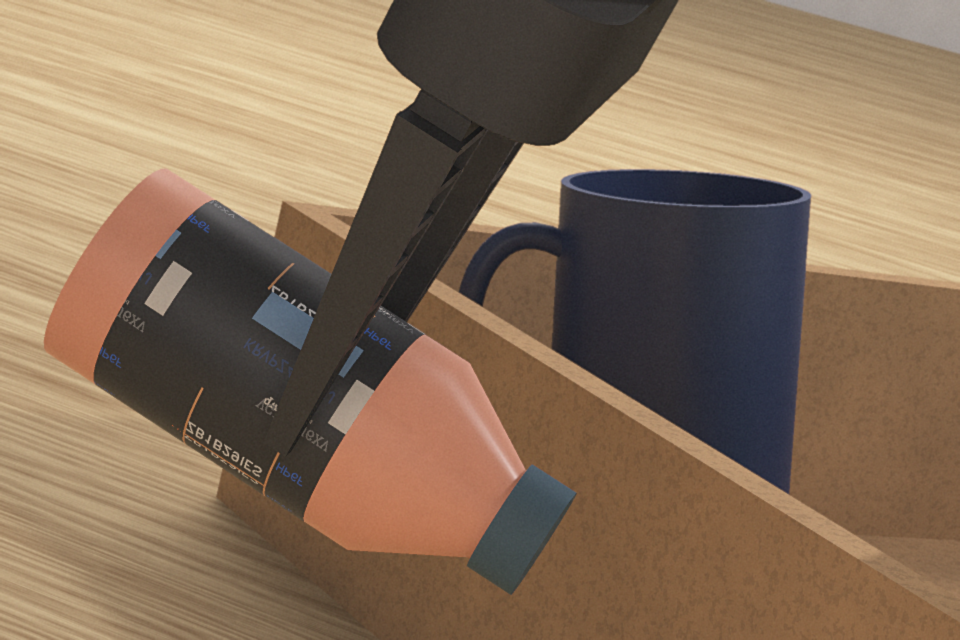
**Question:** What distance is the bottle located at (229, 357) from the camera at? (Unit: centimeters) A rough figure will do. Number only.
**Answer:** 64

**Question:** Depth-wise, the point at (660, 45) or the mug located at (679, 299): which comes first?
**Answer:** mug located at (679, 299)

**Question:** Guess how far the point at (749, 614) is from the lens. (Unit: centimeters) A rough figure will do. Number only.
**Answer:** 76

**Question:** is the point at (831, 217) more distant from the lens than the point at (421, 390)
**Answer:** Yes

